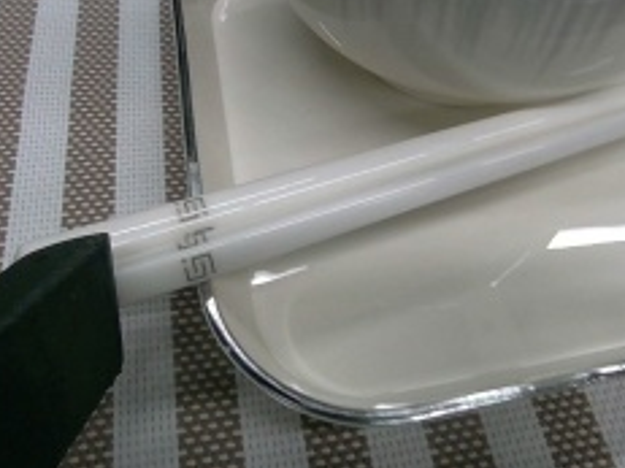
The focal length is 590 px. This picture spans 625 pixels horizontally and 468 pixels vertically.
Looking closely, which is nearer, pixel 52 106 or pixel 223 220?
pixel 223 220

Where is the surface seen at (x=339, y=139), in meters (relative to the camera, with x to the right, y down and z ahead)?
(0.007, -0.024, 0.146)

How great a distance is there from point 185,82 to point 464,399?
0.288ft

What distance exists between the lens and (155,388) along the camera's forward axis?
0.374 ft

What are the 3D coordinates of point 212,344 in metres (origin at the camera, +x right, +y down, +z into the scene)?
(-0.020, 0.022, 0.119)

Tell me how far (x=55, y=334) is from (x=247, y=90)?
9.7cm

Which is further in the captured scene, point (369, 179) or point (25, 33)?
point (25, 33)

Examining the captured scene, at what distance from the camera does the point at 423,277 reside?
0.414 feet

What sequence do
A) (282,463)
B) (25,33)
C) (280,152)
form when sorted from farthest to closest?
1. (25,33)
2. (280,152)
3. (282,463)

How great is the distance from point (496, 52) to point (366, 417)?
0.220 ft

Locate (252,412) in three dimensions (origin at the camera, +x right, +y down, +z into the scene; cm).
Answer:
(-1.1, 3.4, 11.2)

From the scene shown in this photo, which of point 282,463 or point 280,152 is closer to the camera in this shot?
point 282,463

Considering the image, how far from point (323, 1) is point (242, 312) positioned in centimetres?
6.2

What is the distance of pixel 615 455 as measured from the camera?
11.0 cm

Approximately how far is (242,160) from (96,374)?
71 millimetres

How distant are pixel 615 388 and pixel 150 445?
0.09m

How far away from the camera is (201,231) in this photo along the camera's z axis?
0.10 meters

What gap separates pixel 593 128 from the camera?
131 mm

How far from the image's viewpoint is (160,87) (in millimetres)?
156

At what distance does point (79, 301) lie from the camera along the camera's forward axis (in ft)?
0.26

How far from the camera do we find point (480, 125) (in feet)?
0.42

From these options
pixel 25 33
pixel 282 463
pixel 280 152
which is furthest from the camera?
pixel 25 33

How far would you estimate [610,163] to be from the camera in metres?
0.14
